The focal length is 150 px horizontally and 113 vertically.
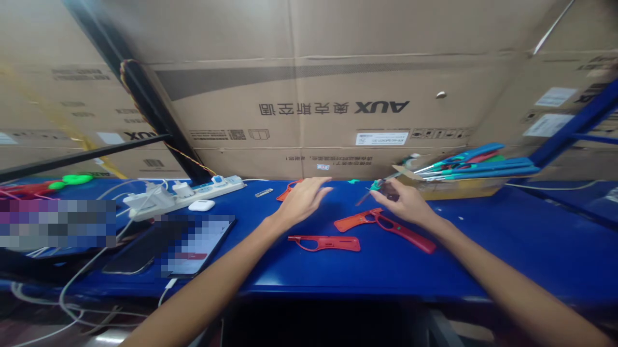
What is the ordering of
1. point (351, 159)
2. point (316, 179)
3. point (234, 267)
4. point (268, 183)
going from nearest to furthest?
point (234, 267) < point (316, 179) < point (351, 159) < point (268, 183)

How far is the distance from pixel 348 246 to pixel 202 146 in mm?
567

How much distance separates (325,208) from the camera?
0.42m

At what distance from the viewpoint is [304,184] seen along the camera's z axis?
1.110 feet

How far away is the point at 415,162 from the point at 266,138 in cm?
47.5

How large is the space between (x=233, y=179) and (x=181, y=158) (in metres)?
0.18

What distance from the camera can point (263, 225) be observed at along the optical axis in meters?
0.29

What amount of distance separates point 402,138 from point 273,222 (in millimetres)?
452

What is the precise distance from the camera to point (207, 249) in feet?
1.03

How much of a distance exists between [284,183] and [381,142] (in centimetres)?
38.6

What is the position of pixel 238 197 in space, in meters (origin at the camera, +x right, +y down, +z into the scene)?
(-0.271, 0.113, 0.553)

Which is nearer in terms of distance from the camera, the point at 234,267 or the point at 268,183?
the point at 234,267

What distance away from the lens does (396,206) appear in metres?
0.29

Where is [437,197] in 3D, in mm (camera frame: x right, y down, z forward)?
(360, 91, 452)

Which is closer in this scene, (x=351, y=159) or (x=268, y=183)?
(x=351, y=159)

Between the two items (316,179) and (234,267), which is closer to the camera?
(234,267)

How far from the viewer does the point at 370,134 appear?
0.45m

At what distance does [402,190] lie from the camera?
286 mm

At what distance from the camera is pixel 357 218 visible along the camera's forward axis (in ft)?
1.29

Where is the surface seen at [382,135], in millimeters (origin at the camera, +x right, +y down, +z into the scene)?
(197, -148, 449)

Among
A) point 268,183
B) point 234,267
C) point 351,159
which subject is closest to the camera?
point 234,267

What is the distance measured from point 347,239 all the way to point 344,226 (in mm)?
41

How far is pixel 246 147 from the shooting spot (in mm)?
494
